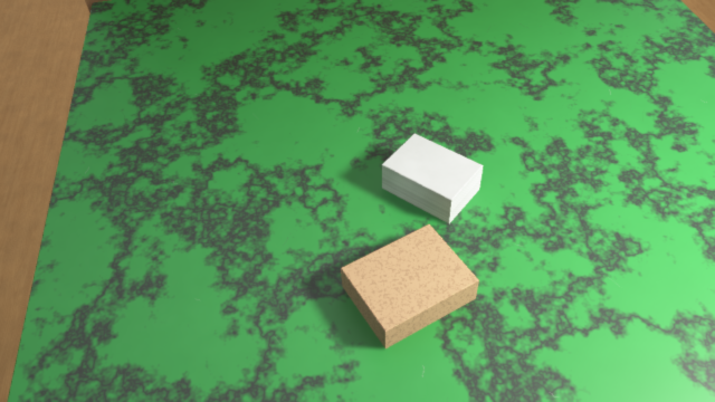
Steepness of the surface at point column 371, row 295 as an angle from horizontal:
0 deg
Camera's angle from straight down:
42 deg
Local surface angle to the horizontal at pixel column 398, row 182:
90 deg
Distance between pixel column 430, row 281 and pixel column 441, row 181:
13.8 cm
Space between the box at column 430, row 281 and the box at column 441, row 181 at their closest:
3.9 cm
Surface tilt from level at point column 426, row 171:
0 deg
